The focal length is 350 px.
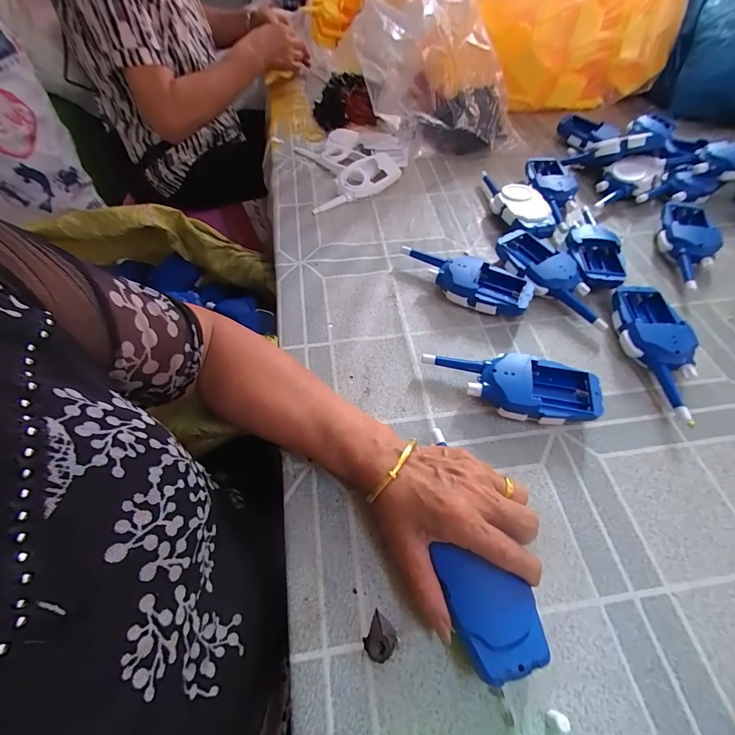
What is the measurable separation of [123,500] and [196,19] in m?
0.774

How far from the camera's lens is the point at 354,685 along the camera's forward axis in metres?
0.237

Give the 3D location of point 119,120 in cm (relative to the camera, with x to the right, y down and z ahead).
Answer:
(-45.4, -45.3, 64.9)

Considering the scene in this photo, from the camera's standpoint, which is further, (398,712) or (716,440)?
(716,440)

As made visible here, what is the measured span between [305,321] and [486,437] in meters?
0.230

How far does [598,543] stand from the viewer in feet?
0.936

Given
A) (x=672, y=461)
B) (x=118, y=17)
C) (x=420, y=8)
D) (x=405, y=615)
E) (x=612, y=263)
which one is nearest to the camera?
(x=405, y=615)

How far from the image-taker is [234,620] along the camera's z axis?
25.0cm

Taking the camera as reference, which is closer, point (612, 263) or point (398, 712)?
point (398, 712)

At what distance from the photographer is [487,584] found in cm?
24.4

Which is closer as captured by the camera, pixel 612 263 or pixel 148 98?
pixel 612 263

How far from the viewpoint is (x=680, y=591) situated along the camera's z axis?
0.873 feet

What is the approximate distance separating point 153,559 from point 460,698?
219 millimetres

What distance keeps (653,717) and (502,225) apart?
0.493 metres

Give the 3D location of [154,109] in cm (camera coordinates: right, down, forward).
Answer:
(-33.8, -41.1, 56.5)

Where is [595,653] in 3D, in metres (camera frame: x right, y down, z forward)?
(0.160, 0.201, 0.249)

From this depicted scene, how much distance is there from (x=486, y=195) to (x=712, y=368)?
35.3cm

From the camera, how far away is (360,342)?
0.394 m

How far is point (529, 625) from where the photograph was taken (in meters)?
0.233

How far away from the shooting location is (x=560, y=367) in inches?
13.52

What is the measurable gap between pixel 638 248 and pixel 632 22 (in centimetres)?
32.2

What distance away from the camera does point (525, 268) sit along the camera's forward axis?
1.367 feet

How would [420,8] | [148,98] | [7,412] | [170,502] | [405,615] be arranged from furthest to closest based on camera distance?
[148,98]
[420,8]
[405,615]
[170,502]
[7,412]
